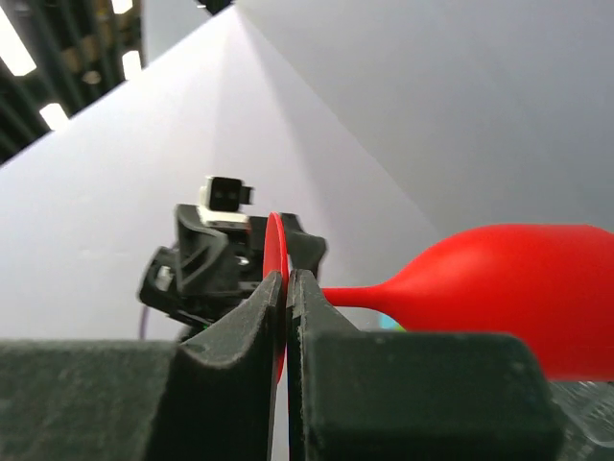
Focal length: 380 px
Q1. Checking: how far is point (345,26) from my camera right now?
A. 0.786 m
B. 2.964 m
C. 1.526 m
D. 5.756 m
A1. A. 0.786 m

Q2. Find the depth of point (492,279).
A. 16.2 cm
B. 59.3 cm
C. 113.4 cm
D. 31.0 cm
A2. A. 16.2 cm

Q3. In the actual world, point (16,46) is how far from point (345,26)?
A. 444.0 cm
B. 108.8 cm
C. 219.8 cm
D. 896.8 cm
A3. C. 219.8 cm

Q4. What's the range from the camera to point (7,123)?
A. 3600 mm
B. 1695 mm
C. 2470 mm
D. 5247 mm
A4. C. 2470 mm

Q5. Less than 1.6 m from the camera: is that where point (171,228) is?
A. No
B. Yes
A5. B. Yes

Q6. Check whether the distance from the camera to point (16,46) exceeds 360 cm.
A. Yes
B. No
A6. B. No

